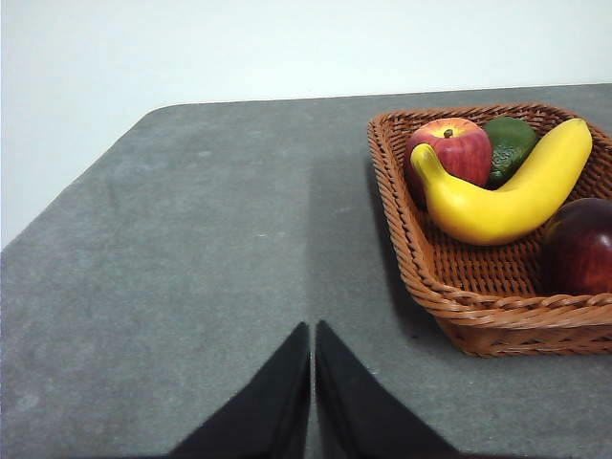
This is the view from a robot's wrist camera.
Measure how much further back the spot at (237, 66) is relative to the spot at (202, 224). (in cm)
27.9 cm.
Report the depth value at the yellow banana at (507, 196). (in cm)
30.3 cm.
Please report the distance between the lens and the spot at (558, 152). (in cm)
33.6 cm.
